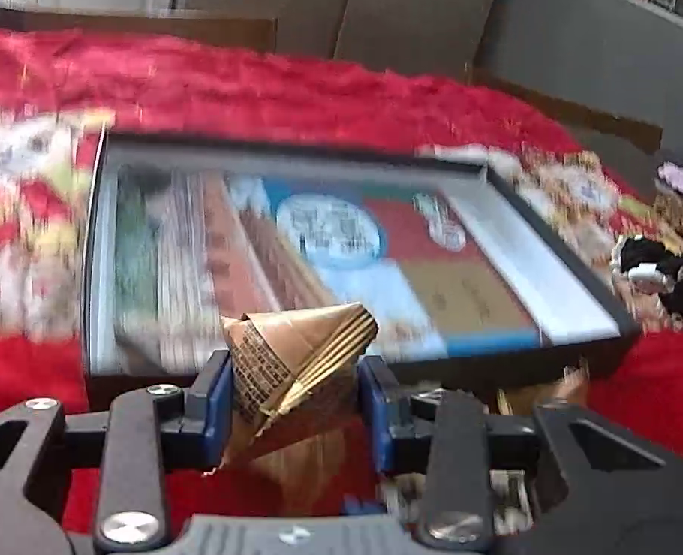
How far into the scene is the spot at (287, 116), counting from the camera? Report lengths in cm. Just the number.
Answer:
53.1
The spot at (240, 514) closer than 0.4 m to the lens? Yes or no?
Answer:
Yes.
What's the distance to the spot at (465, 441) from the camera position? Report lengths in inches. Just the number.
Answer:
3.4
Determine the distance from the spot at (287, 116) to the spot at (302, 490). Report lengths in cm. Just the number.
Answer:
40.6
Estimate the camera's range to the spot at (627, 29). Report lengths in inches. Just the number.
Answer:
45.5
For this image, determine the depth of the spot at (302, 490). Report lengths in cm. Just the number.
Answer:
20.8
